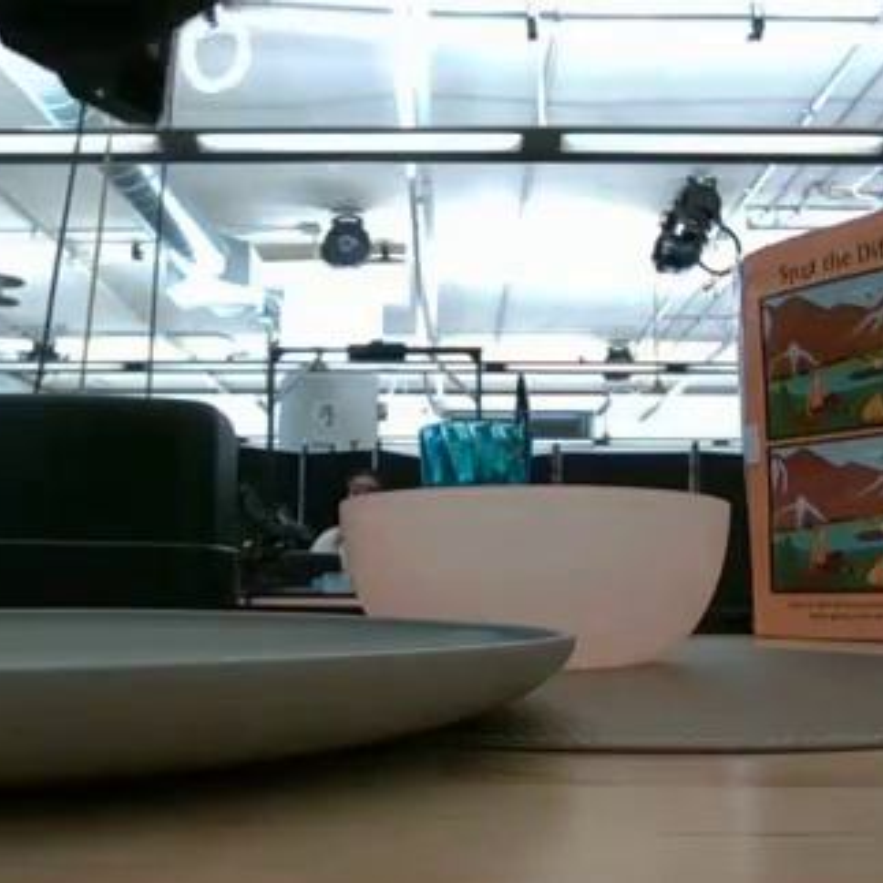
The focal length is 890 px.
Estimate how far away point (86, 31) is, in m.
0.245
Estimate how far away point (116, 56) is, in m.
0.259
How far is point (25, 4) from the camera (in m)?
0.255
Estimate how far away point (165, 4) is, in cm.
23.4
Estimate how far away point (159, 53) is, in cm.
31.4
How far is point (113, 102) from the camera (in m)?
0.294
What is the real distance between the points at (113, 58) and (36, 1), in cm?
2.4
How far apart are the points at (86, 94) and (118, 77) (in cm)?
3.2
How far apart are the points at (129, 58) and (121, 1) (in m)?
0.086
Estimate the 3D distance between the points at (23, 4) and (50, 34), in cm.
1.6
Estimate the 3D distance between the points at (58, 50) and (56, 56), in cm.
0.3
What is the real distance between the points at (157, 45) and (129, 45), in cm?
6.8
